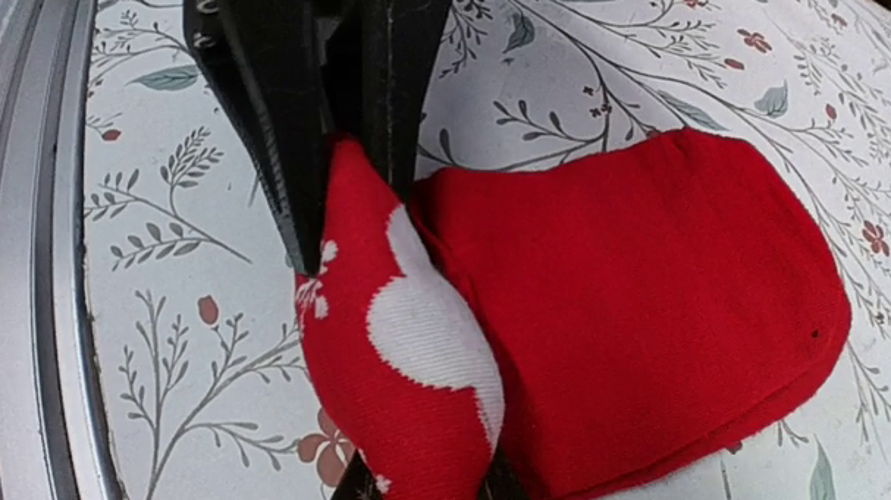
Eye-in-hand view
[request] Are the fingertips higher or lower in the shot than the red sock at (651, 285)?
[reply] lower
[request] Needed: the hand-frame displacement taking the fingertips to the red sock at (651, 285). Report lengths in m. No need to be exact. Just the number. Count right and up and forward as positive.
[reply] +0.05, +0.02, +0.03
